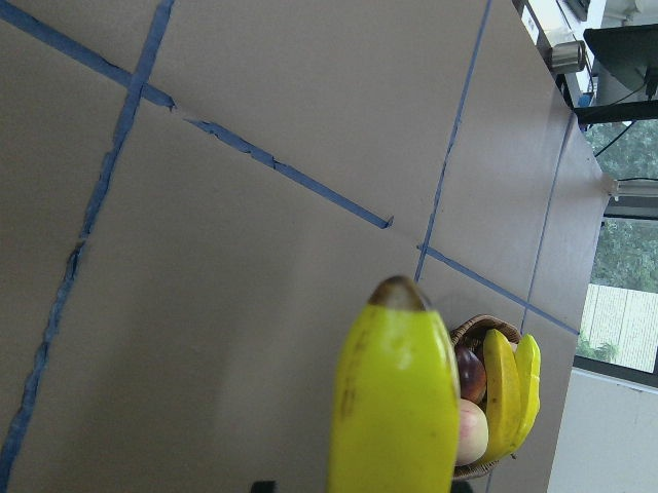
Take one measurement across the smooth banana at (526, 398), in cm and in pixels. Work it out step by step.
Actual size ≈ 13.9 cm
Edges: (525, 439), (529, 334)
Apparent size = √((529 − 525)² + (439 − 334)²) = 105 px
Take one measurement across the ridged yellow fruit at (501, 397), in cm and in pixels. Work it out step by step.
Actual size ≈ 16.1 cm
Edges: (498, 459), (504, 336)
Apparent size = √((504 − 498)² + (459 − 336)²) = 123 px
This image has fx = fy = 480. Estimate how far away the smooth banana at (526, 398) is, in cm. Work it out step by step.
Distance from the camera = focal length × actual size ÷ apparent size = 480 × 13.9 ÷ 105 = 63.5 cm
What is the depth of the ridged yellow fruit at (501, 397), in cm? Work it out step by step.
Distance from the camera = focal length × actual size ÷ apparent size = 480 × 16.1 ÷ 123 = 62.8 cm
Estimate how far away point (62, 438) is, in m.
0.302
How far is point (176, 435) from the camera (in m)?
0.365
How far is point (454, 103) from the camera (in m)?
0.617
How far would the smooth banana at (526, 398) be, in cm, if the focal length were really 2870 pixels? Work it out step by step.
Distance from the camera = focal length × actual size ÷ apparent size = 2870 × 13.9 ÷ 105 = 379.9 cm
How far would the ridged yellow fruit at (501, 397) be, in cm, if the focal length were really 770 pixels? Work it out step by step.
Distance from the camera = focal length × actual size ÷ apparent size = 770 × 16.1 ÷ 123 = 100.8 cm
